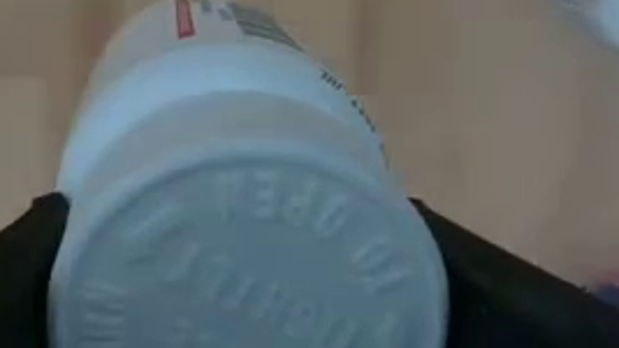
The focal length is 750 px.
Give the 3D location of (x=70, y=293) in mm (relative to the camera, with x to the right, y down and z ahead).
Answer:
(-25, 13, 78)

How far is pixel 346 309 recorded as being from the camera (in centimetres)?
8.4

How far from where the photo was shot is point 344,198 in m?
0.080

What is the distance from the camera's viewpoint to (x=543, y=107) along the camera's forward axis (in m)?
0.237

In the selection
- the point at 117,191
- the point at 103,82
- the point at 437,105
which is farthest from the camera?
the point at 437,105

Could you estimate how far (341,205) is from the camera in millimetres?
80

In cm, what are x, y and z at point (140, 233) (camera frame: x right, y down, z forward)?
(-1.8, 0.6, 7.7)

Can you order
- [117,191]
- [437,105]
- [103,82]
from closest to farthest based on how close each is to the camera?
[117,191] < [103,82] < [437,105]

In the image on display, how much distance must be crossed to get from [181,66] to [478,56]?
14.7 centimetres

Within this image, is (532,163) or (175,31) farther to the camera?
(532,163)

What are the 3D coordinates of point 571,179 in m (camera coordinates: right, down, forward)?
(0.077, 0.001, 0.245)

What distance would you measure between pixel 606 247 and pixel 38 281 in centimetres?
21.1

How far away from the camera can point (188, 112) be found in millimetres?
86

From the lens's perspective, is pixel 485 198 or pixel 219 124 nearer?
pixel 219 124

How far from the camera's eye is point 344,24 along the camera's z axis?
0.732 feet

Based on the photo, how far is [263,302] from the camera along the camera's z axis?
0.269 ft

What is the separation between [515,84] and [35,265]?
0.181 meters

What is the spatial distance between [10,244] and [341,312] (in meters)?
0.038

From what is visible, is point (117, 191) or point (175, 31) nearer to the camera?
point (117, 191)

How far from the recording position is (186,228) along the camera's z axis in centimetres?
7.8

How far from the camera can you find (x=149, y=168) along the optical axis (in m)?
0.077

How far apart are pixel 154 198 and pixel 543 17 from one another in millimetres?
178
